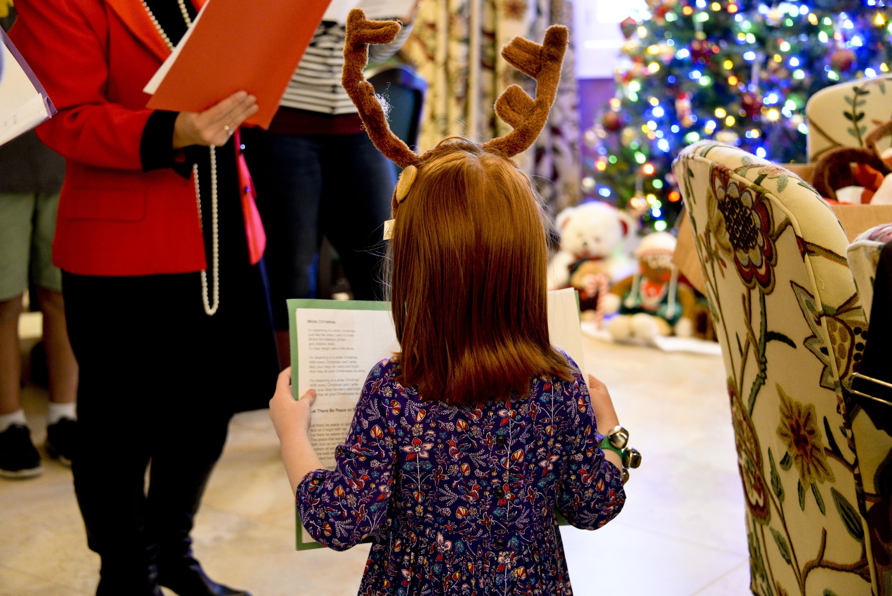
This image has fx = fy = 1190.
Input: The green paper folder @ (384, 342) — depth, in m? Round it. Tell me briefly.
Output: The depth is 1.4 meters.
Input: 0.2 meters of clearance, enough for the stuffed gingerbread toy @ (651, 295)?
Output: no
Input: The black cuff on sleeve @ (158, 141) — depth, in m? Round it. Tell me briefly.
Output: 1.6 meters or so.
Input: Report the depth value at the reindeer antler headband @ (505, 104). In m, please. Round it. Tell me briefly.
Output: About 1.4 meters from the camera.
